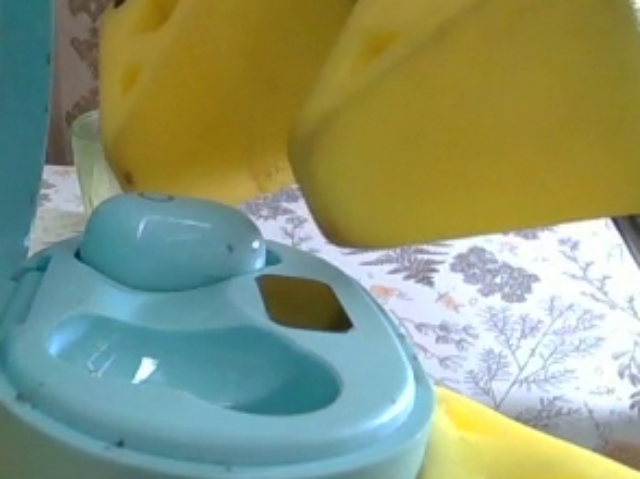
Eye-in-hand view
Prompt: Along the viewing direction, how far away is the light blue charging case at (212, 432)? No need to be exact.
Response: 60 millimetres

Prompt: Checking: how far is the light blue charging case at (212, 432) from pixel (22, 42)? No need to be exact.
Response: 57 millimetres

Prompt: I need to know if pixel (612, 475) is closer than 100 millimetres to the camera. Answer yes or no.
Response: Yes

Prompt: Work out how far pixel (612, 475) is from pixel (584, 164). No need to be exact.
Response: 29 millimetres

